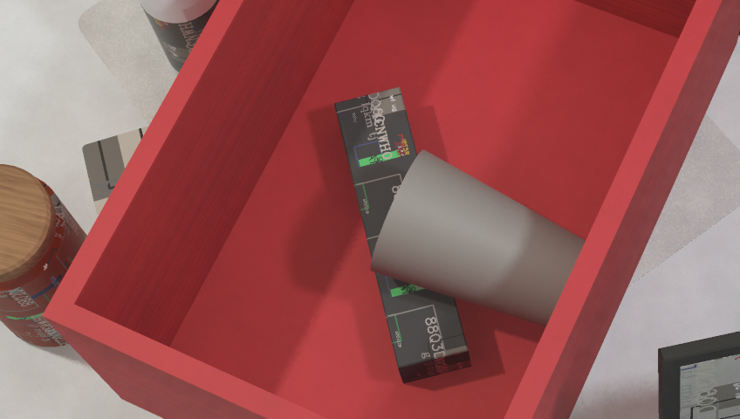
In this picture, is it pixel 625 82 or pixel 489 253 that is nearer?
pixel 489 253

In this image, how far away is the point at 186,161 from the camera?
3.101ft

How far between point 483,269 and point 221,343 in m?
0.19

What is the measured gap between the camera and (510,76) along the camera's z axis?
1.08m

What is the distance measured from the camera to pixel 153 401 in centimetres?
97.8

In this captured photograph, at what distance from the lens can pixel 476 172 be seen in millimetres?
1059

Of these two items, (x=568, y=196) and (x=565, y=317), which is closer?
(x=565, y=317)

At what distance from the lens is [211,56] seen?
92.2cm

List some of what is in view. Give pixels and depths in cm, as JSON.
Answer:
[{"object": "box", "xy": [376, 184], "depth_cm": 102.5}]

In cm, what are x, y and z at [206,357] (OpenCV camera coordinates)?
(-10.3, 9.3, 103.3)

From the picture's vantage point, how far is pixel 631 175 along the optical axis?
2.845ft

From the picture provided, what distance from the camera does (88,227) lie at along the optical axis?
107.9 centimetres

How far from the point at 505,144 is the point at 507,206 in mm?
123

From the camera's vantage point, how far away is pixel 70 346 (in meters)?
1.05

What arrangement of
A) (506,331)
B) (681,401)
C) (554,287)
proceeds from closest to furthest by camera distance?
(681,401)
(554,287)
(506,331)

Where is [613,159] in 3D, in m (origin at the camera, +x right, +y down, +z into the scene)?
(0.157, -0.032, 1.052)

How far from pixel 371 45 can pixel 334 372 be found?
228 millimetres

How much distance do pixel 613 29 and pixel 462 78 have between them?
0.348 feet
